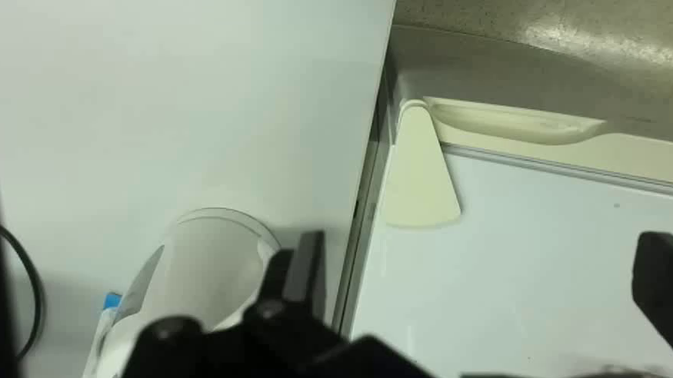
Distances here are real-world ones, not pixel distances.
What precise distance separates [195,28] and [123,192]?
0.230 metres

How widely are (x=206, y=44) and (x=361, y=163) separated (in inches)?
8.66

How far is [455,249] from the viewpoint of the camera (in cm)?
53.2

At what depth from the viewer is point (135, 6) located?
2.049 ft

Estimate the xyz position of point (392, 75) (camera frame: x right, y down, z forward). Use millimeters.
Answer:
(66, -133, 661)

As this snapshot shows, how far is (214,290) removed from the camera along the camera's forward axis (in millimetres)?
583

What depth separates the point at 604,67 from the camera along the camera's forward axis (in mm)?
1339

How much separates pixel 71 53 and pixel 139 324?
0.322 m

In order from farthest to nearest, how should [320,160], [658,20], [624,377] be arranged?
[658,20]
[320,160]
[624,377]

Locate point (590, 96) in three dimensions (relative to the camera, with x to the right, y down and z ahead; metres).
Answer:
(0.294, -0.108, 0.637)

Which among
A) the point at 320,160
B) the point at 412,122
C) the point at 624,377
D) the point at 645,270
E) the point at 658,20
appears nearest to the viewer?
the point at 645,270

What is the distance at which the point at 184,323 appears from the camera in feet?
0.362

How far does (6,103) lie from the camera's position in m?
0.685

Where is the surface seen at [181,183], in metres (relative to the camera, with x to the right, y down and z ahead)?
(-0.189, -0.007, 0.709)

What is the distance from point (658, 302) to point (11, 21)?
0.700m

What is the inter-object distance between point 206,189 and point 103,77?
17.0cm

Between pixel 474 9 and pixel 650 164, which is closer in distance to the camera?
pixel 650 164

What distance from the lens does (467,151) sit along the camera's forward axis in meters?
0.503

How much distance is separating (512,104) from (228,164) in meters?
0.347

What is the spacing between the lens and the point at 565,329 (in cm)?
54.0

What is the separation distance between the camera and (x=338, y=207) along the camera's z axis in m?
0.702

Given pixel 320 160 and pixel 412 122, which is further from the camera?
pixel 320 160
